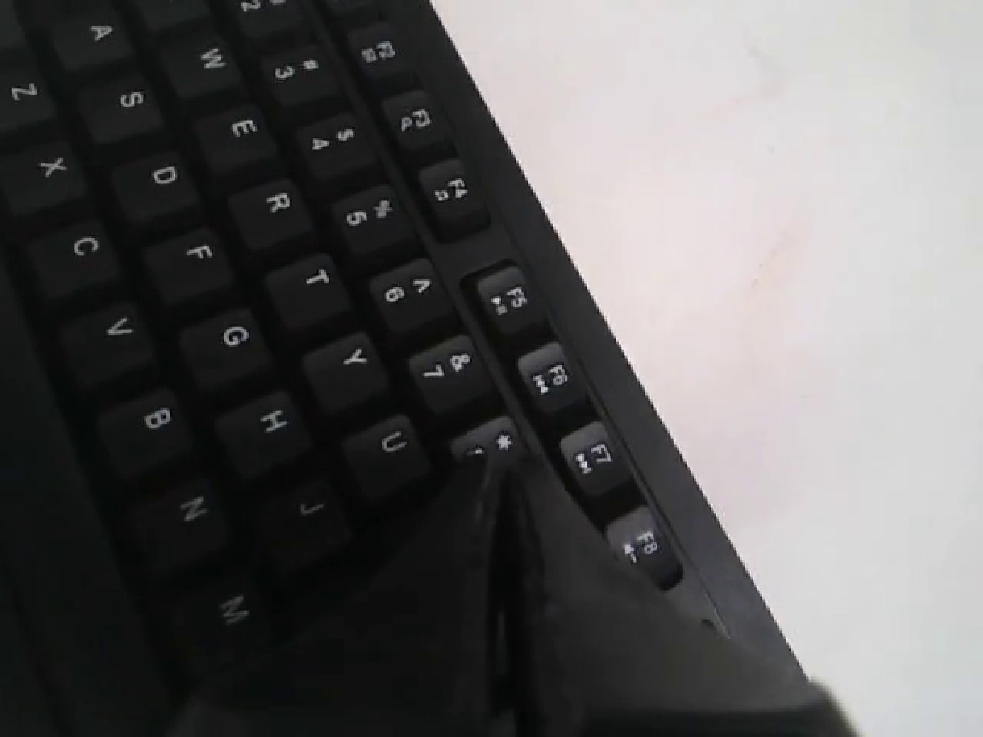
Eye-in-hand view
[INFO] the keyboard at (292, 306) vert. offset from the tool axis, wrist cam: up 2.7 centimeters
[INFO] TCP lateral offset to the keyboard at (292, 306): left 4.1 centimeters
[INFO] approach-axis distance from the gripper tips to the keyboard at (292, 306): 4.4 centimeters
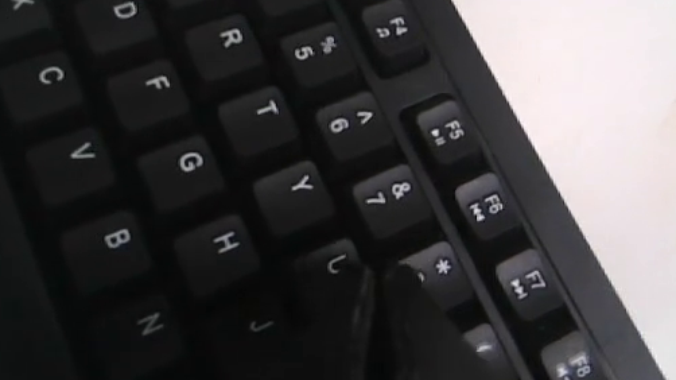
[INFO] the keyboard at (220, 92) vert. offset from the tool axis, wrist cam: up 3.8 centimeters
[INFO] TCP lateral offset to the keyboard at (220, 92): left 3.3 centimeters
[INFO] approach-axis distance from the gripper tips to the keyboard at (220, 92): 3.9 centimeters
